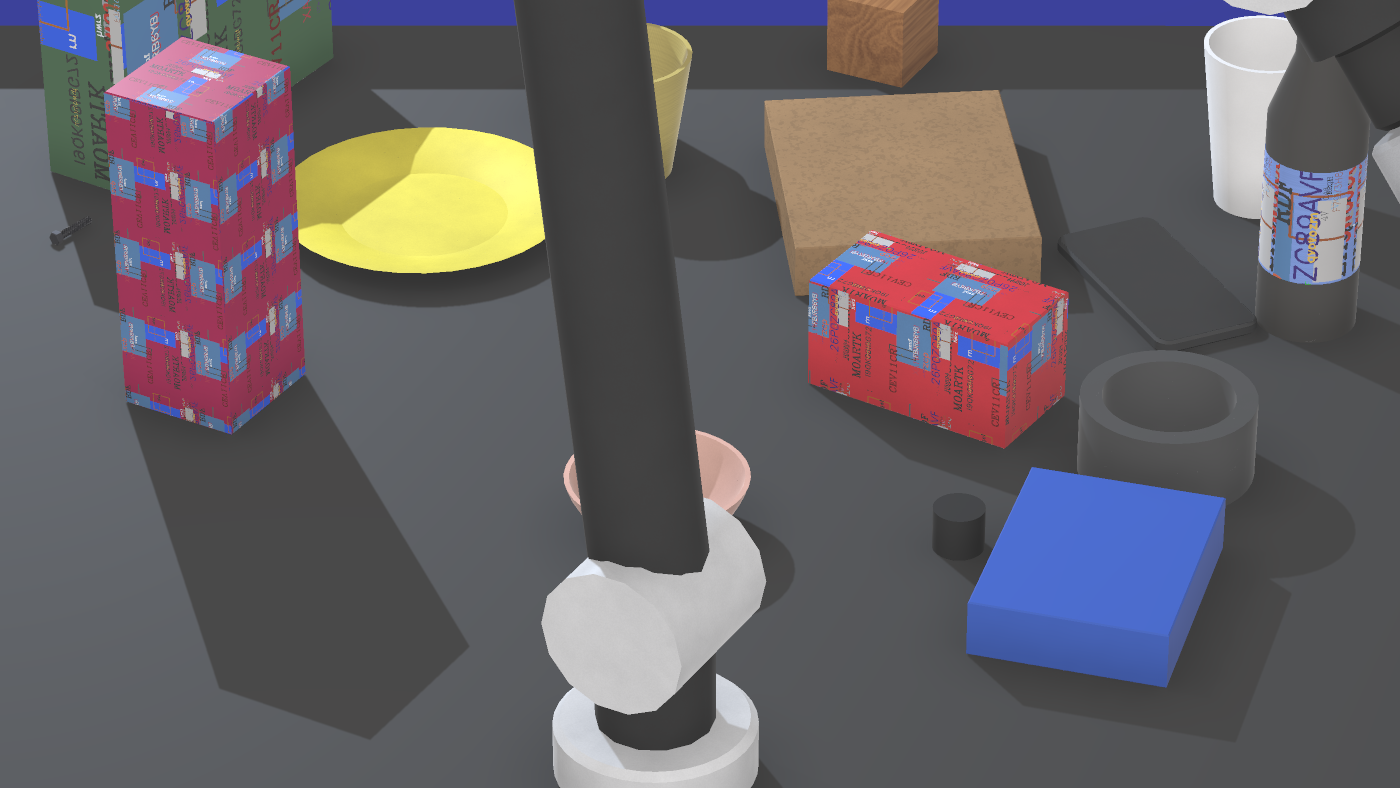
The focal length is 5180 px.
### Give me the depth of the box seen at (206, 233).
2.91 metres

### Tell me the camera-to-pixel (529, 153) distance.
3.23 metres

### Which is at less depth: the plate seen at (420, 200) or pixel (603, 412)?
pixel (603, 412)

